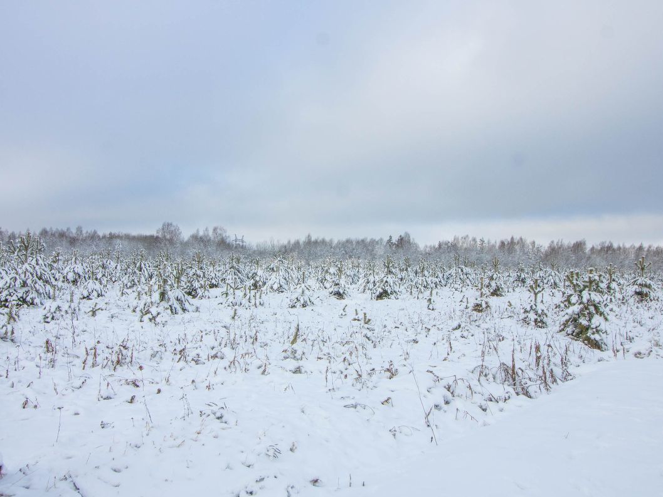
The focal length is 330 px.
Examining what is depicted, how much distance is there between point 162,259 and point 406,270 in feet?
58.3

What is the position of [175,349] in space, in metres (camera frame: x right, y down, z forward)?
(-3.71, 2.39, 7.68)

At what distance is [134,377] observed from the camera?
6.02 meters

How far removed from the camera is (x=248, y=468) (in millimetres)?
3644

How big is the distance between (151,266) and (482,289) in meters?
22.3

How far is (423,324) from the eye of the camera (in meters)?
11.7

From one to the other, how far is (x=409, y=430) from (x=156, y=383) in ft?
14.6

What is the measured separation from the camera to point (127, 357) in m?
6.94

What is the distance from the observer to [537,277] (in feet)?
86.3

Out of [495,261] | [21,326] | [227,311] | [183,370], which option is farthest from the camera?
[495,261]

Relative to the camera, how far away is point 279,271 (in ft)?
70.7

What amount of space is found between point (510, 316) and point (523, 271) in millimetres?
16834

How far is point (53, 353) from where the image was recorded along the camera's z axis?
686 cm

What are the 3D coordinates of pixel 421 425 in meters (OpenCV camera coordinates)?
(1.30, 2.57, 4.84)

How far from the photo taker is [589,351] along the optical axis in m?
8.85

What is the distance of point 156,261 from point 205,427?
22192mm

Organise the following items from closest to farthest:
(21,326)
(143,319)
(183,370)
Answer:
(183,370), (21,326), (143,319)

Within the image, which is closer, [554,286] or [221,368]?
[221,368]

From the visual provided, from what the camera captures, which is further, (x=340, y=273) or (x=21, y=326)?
(x=340, y=273)

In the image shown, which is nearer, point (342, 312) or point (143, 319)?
point (143, 319)

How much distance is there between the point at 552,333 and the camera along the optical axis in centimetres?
988

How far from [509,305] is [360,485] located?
14.2m

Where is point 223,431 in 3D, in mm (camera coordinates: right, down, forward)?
(-1439, 2430, 4321)
